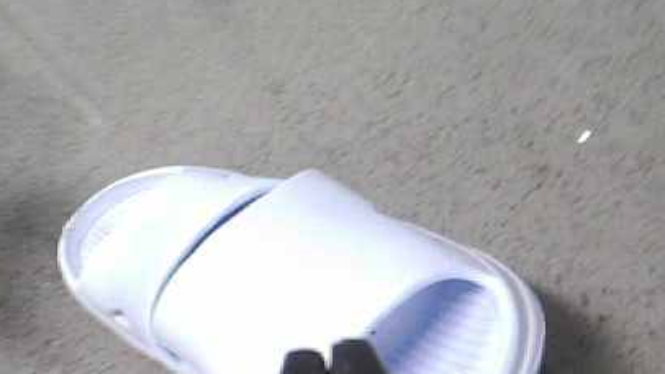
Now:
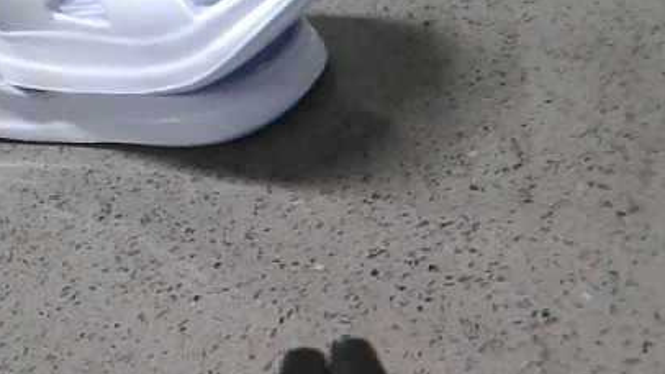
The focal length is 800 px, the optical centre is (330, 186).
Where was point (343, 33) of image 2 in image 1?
hidden
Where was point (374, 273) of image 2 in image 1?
out of view
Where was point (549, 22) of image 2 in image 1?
out of view
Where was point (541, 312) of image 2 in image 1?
out of view
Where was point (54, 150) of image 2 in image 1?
out of view
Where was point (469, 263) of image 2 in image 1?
out of view
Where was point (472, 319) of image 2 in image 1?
out of view
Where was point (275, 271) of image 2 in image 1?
out of view
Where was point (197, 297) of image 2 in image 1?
out of view
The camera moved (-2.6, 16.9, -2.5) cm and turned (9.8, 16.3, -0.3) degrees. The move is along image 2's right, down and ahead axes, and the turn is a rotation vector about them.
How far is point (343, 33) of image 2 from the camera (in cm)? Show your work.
Match in image 1: hidden, so can't triangulate
Depth ≈ 34.1 cm
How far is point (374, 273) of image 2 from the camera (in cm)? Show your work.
Match in image 1: out of view, so can't triangulate
Depth ≈ 23.8 cm
